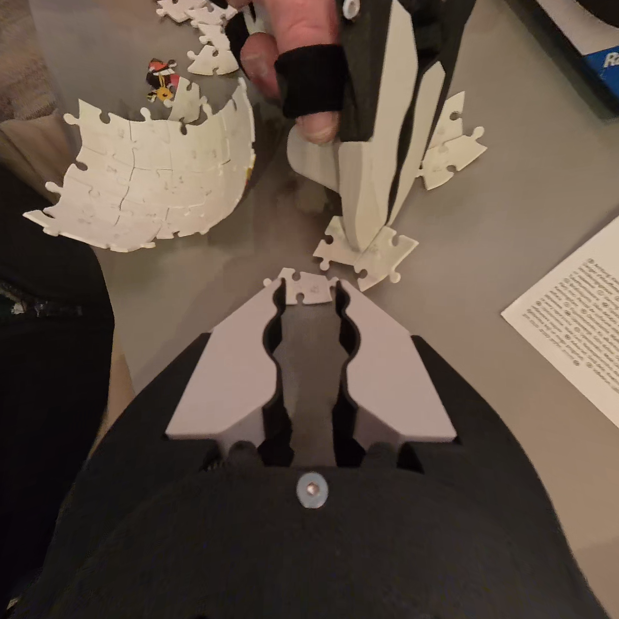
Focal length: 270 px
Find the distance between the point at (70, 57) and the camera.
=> about 0.228 meters
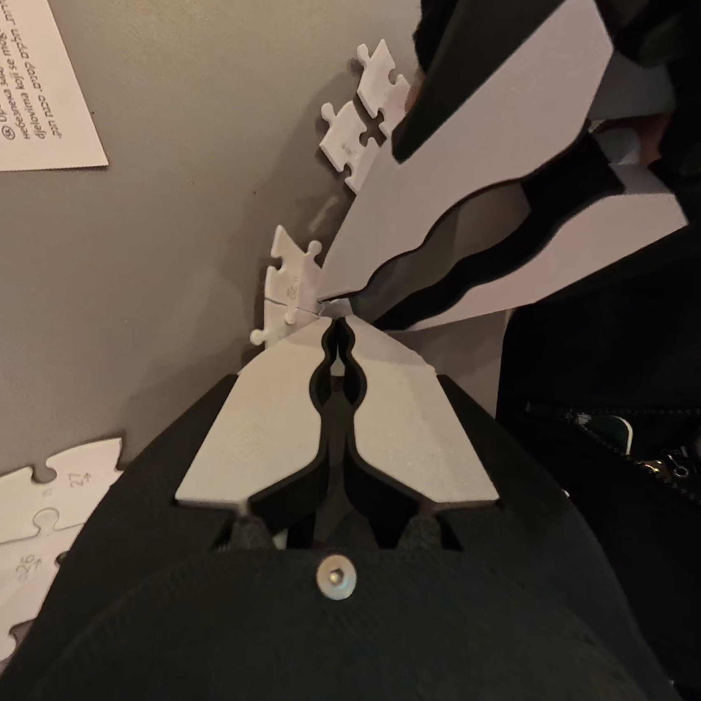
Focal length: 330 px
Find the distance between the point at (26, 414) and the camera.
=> about 0.091 meters
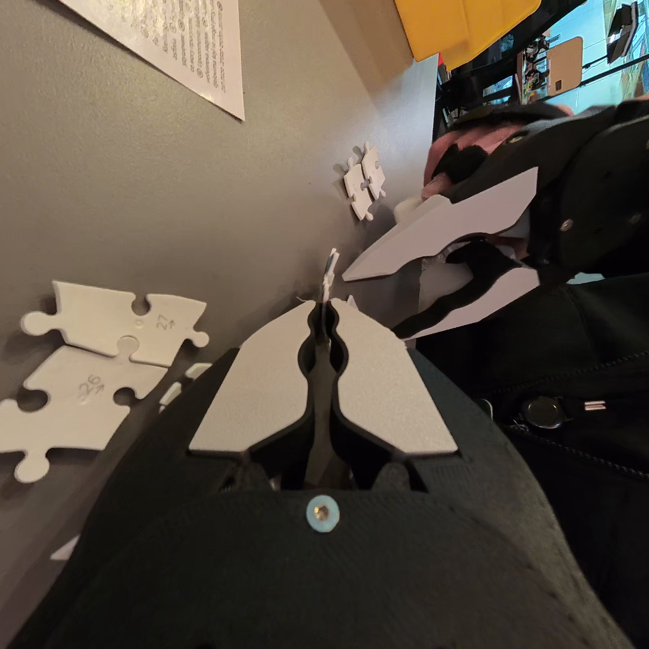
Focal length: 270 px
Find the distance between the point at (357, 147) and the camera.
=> about 0.195 meters
